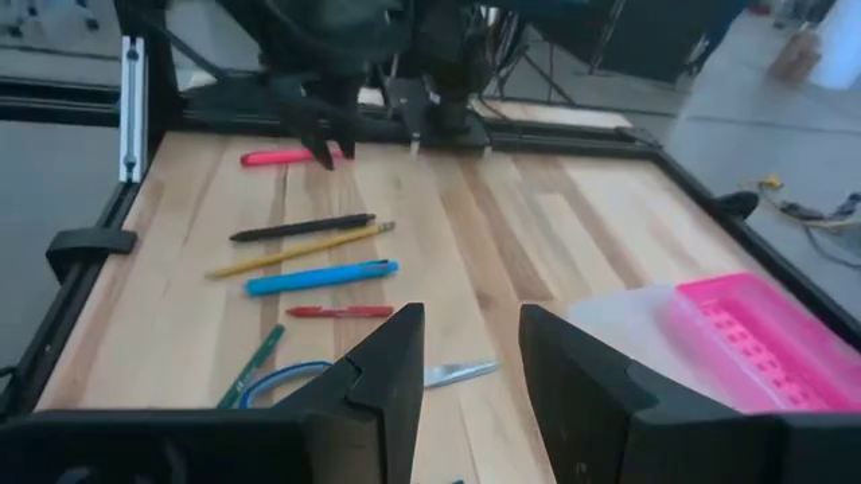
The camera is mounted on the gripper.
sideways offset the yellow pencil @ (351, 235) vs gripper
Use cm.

9.3 centimeters to the left, more or less.

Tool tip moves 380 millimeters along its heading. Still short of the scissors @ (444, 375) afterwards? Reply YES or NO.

NO

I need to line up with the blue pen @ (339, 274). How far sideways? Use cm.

About 9.4 centimeters to the left.

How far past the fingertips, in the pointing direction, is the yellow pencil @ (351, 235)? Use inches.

12.7 inches.

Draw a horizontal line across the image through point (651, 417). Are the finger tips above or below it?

The finger tips appear above point (651, 417) in the image.

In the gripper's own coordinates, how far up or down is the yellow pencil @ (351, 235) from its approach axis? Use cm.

It's 9.1 centimeters down.

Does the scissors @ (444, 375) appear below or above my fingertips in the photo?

The scissors @ (444, 375) appears below the fingertips in the photo.

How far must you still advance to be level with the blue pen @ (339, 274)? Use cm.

I'd say 26.2 centimeters.

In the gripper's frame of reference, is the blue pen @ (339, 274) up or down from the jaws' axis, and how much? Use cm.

Move 10.7 centimeters down.

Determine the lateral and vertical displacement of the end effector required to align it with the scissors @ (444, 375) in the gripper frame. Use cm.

Go 0.1 centimeters to the left and 16.1 centimeters down.

